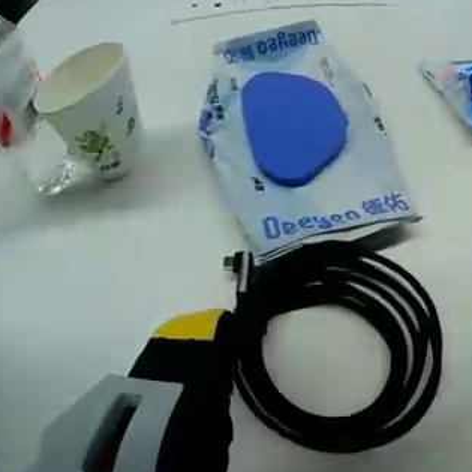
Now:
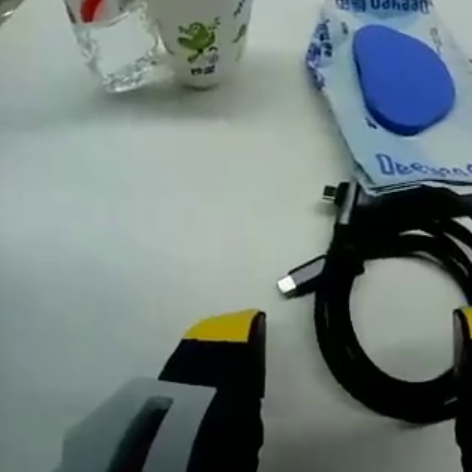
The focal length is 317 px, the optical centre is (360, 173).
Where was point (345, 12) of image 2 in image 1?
[234, 66]
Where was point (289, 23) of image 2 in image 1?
[185, 89]
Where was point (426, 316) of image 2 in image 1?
[342, 357]
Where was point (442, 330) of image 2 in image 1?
[362, 367]
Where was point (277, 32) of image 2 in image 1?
[175, 102]
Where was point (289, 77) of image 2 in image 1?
[187, 149]
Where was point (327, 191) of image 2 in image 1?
[226, 261]
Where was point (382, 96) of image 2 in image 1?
[268, 153]
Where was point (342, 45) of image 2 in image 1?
[232, 104]
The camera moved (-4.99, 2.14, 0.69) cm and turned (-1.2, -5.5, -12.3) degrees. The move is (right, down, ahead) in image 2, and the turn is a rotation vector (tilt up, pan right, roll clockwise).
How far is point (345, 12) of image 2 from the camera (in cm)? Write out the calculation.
Match in image 1: (234, 66)
Lens distortion: too large to triangulate
Estimated depth ≈ 25.0 cm
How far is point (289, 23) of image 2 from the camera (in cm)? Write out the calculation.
Match in image 1: (185, 89)
Lens distortion: too large to triangulate
Estimated depth ≈ 24.5 cm
